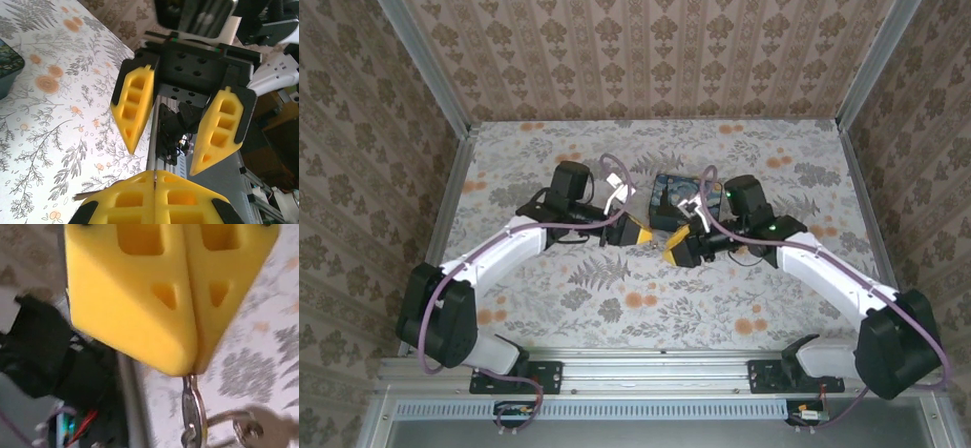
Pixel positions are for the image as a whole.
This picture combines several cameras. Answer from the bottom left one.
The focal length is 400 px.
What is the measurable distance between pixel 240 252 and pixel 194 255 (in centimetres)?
1.1

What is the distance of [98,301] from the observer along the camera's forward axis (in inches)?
3.68

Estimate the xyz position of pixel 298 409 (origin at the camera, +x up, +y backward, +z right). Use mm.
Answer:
(-59, -309, 120)

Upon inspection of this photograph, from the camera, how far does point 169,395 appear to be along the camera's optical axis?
1.391 feet

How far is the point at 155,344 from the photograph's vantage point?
9.0 centimetres

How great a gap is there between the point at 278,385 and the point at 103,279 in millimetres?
282

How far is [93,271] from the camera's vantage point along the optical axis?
0.09m

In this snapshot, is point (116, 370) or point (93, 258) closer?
point (93, 258)

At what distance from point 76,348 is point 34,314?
66mm

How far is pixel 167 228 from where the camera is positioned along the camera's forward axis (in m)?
0.09

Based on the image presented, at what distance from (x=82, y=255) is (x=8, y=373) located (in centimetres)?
36.6

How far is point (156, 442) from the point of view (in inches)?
15.73

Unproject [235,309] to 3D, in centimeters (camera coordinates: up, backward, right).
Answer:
(0.6, -8.9, 1.9)

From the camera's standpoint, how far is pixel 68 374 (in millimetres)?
456

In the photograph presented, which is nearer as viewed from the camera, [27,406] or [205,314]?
[205,314]

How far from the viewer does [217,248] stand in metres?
0.10

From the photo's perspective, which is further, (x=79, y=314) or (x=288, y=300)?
(x=288, y=300)
